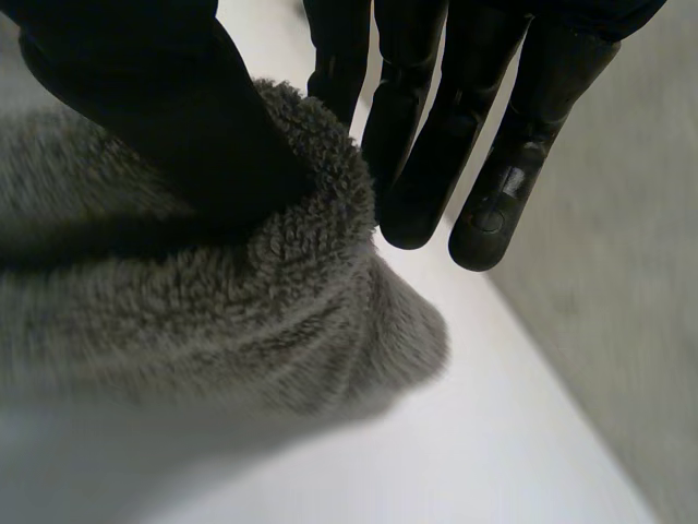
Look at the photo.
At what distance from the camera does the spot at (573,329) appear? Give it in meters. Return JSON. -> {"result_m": 0.602}
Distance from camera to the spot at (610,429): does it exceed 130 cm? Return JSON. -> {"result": false}
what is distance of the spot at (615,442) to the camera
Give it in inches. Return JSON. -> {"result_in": 22.4}
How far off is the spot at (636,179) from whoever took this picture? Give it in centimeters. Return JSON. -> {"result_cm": 56.2}
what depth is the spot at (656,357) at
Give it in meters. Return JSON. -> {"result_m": 0.547}
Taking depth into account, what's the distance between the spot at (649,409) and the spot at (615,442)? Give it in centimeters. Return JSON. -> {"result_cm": 6.2}
